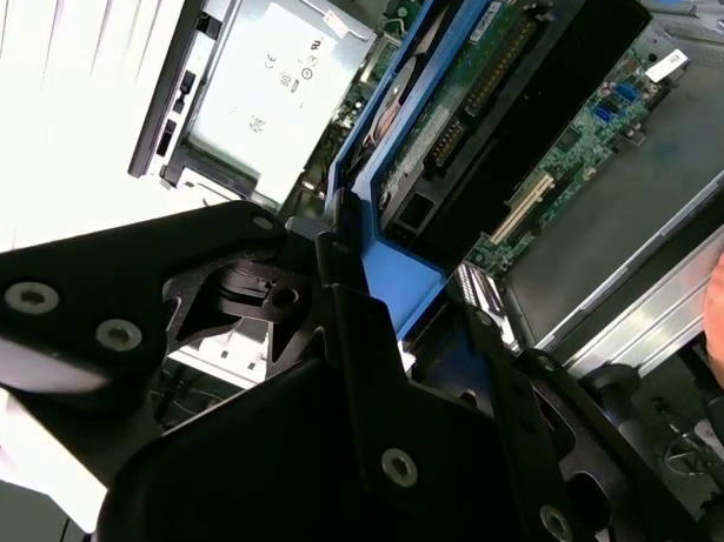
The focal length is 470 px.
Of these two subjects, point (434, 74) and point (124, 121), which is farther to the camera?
point (124, 121)

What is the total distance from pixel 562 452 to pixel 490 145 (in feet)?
0.25

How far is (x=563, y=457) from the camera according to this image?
0.11m

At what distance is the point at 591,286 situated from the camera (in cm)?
36.4

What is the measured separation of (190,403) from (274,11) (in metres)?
1.75

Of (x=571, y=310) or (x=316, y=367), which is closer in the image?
(x=316, y=367)

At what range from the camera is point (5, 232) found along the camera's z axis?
532 mm

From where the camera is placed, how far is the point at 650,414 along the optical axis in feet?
5.56

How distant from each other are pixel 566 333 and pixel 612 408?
30.5 centimetres

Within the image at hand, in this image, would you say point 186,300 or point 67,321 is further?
point 186,300

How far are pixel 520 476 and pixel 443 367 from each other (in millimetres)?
46

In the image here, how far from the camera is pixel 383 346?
8.7 centimetres

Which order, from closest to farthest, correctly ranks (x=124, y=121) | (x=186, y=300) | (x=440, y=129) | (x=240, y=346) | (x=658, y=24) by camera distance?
(x=186, y=300), (x=440, y=129), (x=658, y=24), (x=124, y=121), (x=240, y=346)

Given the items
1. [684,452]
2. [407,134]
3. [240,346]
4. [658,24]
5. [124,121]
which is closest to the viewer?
[407,134]

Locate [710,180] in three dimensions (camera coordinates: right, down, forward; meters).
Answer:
(0.235, -0.061, 0.313)

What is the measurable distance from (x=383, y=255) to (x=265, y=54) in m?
0.21

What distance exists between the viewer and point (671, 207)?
0.33 metres

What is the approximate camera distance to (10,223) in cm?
52.6

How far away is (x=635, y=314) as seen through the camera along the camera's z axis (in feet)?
1.84

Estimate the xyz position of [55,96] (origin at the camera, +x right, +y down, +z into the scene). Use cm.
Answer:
(-29.9, -17.0, 44.8)

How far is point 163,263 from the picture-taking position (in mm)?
82

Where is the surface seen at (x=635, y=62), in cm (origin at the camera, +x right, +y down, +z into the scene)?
(23.6, -18.0, 40.1)

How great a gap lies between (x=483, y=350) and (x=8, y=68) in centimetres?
53.0
